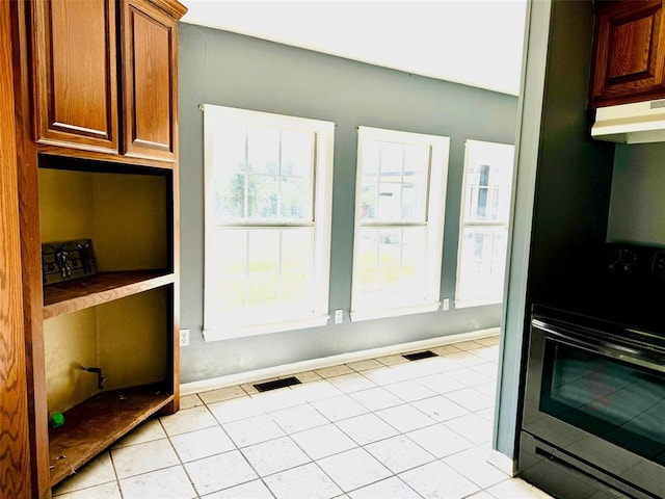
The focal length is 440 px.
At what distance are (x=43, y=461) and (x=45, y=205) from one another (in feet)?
4.09

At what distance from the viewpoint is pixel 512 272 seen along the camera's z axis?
2234mm

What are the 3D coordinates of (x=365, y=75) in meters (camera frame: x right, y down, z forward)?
(0.26, -1.39, 3.47)

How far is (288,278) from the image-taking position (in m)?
3.41

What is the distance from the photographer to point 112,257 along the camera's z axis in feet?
8.94

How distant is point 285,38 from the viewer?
302 cm

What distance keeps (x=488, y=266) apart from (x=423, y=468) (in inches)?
110

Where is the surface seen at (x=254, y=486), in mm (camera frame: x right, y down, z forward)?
(-376, 1133, 2086)

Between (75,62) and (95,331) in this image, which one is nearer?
(75,62)

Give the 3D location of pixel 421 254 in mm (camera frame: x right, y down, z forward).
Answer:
(839, 44, 4113)

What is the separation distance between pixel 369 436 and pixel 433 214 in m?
2.19

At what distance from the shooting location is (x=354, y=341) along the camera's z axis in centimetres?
375

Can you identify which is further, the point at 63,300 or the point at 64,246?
the point at 64,246

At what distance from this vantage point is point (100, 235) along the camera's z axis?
267cm

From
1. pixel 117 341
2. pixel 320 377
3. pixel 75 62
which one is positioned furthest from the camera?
pixel 320 377

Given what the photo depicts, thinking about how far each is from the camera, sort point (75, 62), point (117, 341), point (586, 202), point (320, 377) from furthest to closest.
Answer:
1. point (320, 377)
2. point (117, 341)
3. point (586, 202)
4. point (75, 62)

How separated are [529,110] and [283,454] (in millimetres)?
2174

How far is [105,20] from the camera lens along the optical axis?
1960mm

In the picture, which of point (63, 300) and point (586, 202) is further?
point (586, 202)

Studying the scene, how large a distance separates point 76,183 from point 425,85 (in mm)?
2831

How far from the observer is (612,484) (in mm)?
1807

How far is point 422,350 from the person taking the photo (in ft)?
13.4

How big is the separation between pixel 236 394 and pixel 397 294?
5.62 ft
